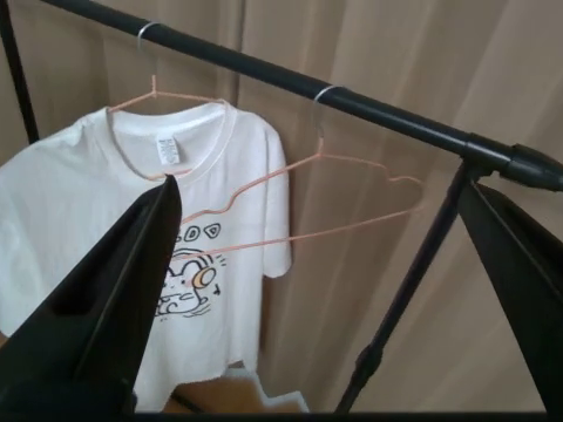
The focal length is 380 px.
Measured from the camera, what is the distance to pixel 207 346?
0.928 meters

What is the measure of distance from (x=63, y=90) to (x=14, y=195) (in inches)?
24.14

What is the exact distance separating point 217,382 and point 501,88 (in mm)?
1261

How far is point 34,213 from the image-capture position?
1.737 ft

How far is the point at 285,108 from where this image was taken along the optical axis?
2.463 feet

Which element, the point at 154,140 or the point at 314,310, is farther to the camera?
the point at 314,310

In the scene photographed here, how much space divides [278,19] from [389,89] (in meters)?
0.231

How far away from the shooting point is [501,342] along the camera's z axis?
79.2cm

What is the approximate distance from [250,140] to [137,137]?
19.1cm

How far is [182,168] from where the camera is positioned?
2.064 feet

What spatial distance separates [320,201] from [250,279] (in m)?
0.242

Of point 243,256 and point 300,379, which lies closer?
point 243,256

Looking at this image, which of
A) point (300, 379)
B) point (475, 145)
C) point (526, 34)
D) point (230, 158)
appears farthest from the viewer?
point (300, 379)

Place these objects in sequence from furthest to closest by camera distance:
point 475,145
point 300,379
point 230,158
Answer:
point 300,379, point 230,158, point 475,145

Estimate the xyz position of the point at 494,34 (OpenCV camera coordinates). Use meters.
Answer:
(0.304, -0.252, 0.519)

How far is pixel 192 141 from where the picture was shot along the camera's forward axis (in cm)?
61.2

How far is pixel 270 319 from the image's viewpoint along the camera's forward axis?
3.704 ft

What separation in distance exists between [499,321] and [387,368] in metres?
0.368

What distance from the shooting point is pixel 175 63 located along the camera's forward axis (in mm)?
806

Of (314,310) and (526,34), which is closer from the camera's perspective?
(526,34)

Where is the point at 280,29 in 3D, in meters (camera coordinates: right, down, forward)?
(-0.001, -0.321, 0.664)

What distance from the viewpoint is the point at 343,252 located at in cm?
89.0

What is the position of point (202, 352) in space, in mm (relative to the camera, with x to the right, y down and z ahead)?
(-197, 353, 935)
